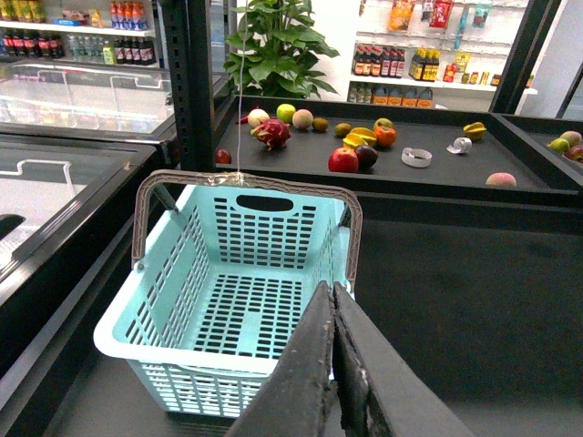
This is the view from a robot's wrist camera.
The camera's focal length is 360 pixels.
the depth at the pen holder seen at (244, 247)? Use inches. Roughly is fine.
Not in this picture.
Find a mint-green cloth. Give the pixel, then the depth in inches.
No mint-green cloth in view.
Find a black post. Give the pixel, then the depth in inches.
(187, 82), 32 in
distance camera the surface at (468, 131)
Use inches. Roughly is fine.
~60 in.
